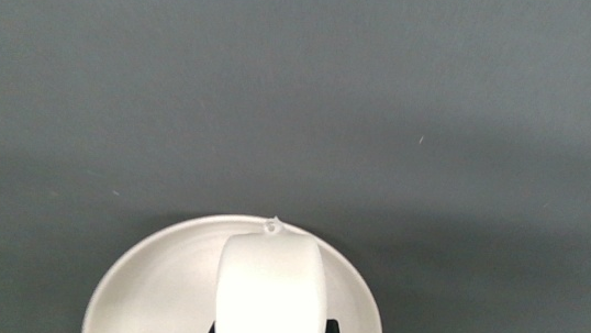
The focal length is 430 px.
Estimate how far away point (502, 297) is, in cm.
32.8
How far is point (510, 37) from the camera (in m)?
0.276
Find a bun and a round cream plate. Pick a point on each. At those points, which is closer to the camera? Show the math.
Bun: at (270, 319), depth: about 12.9 cm
Round cream plate: at (145, 307), depth: about 30.1 cm
Compare the depths: 12.9 < 30.1
Answer: bun
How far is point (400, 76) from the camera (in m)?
0.277
